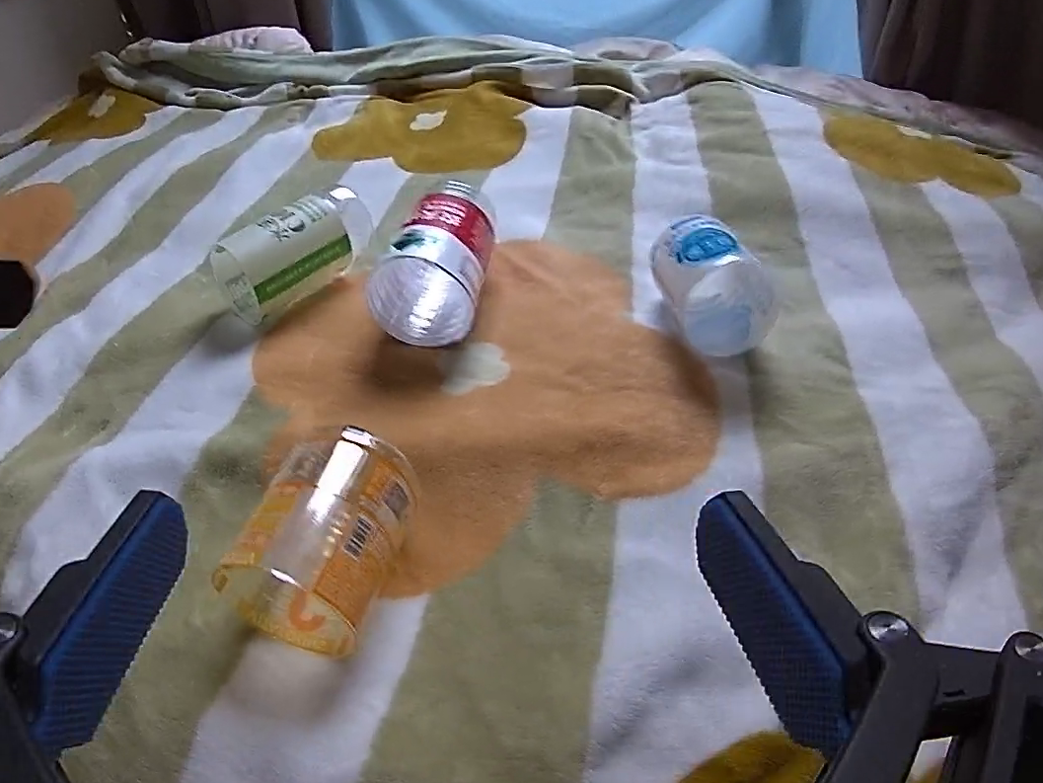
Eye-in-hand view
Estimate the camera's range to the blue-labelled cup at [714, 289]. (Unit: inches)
About 11.7 in.
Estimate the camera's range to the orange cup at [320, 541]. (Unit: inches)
About 7.9 in.
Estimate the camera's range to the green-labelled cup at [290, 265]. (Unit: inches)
About 15.3 in.
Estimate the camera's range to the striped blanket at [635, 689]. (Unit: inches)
About 6.9 in.
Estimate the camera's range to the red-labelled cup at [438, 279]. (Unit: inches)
About 13.3 in.
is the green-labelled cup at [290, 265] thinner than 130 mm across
Yes.
